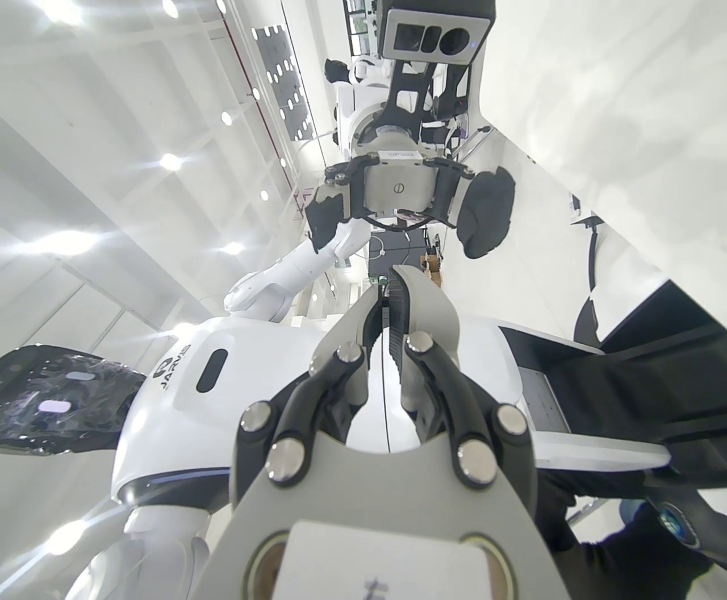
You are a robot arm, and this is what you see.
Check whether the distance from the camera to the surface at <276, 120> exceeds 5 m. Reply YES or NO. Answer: YES
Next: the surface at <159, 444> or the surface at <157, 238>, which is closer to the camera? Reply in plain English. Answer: I'd say the surface at <159, 444>.
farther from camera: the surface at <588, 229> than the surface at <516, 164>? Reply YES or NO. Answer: NO
